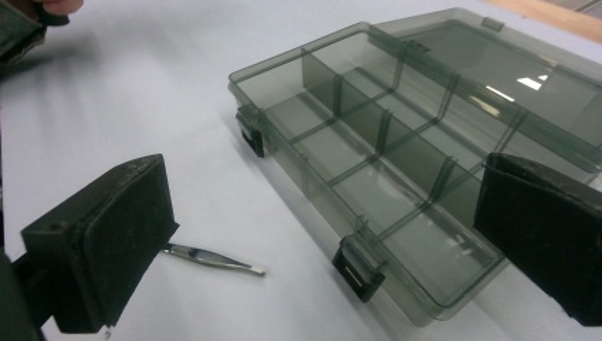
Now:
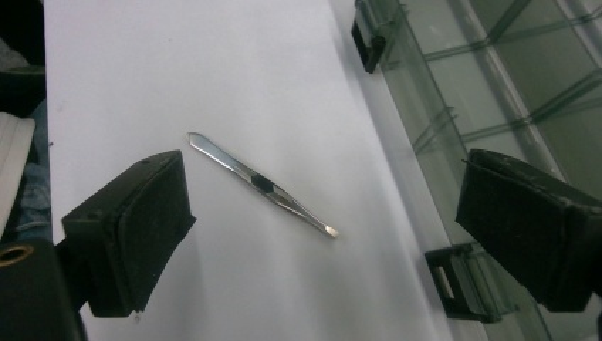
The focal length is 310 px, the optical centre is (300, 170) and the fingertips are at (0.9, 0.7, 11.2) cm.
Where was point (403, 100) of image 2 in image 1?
[286, 165]
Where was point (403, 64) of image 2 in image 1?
[279, 147]
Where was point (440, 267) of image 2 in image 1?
[346, 267]
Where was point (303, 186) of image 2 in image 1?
[230, 247]
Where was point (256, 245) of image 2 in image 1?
[200, 304]
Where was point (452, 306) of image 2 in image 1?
[361, 290]
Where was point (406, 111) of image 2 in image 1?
[290, 171]
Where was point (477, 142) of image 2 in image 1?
[341, 183]
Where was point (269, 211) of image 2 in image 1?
[206, 274]
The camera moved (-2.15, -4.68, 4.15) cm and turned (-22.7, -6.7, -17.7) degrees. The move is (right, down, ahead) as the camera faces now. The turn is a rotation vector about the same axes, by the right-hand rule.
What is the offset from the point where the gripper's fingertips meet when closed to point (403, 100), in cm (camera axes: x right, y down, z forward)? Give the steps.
Match in image 1: (286, 165)
Lens distortion: small
Corrected for the turn = (286, 165) rotated by (22.7, 6.7, 17.7) degrees = (345, 38)
Disparity in y = 38 − 100 = -62 px
Pixels from centre = 38 − 170 = -132 px
Depth = (focal length × move down − pixels from centre × move ahead) ÷ disparity = (310 × (-4.68) − (-132) × 4.15) ÷ (-62) = (-1450.8 − (-547.8)) ÷ (-62) = -903 ÷ (-62) = 14.6 cm
Right of the camera = (x − centre x) × depth ÷ focal length = (403 − 300) × 14.6 ÷ 310 = 4.9 cm
Down from the camera = (y − centre y) × depth ÷ focal length = (100 − 170) × 14.6 ÷ 310 = -3.3 cm
From the fingertips = (right, down, depth) − fingertips = (4.9, -3.3, 14.6) − (0.9, 0.7, 11.2) = (4.0, -4.0, 3.4) cm
Between the fingers? no
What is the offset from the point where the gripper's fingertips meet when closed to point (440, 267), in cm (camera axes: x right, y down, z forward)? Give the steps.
Match in image 1: (346, 267)
Lens distortion: small
Corrected for the turn = (346, 267) rotated by (22.7, 6.7, 17.7) degrees = (368, 158)
Disparity in y = 158 − 267 = -109 px
Pixels from centre = 158 − 170 = -12 px
Depth = (focal length × move down − pixels from centre × move ahead) ÷ disparity = (310 × (-4.68) − (-12) × 4.15) ÷ (-109) = (-1450.8 − (-49.8)) ÷ (-109) = -1401 ÷ (-109) = 12.9 cm
Right of the camera = (x − centre x) × depth ÷ focal length = (440 − 300) × 12.9 ÷ 310 = 5.8 cm
Down from the camera = (y − centre y) × depth ÷ focal length = (267 − 170) × 12.9 ÷ 310 = 4.0 cm
From the fingertips = (right, down, depth) − fingertips = (5.8, 4.0, 12.9) − (0.9, 0.7, 11.2) = (4.9, 3.3, 1.7) cm
Between the fingers? no
